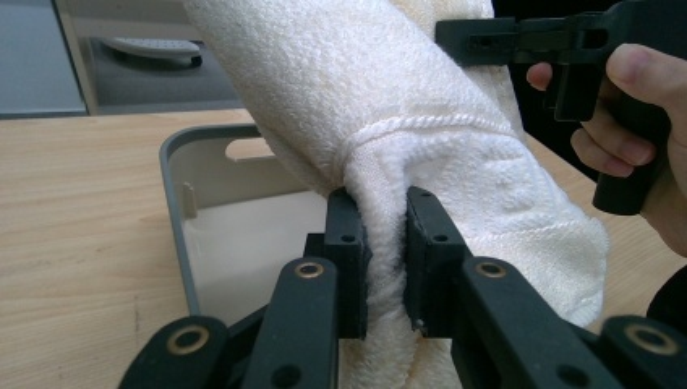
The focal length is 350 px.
[request] Tell me the distance from the viewpoint to the surface at (618, 76). (Unit: cm) Return JSON.
[reply] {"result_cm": 15.0}
[request] Estimate depth: the surface at (47, 268). (Unit: cm) Return JSON.
[reply] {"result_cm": 27.0}
[request] Which is more close to camera, the surface at (135, 68) or the surface at (357, 25)? Return JSON.
[reply] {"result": "surface at (357, 25)"}
[request] What's the range from the camera to the surface at (637, 125)? (Unit: cm) Return JSON.
[reply] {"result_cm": 18.2}
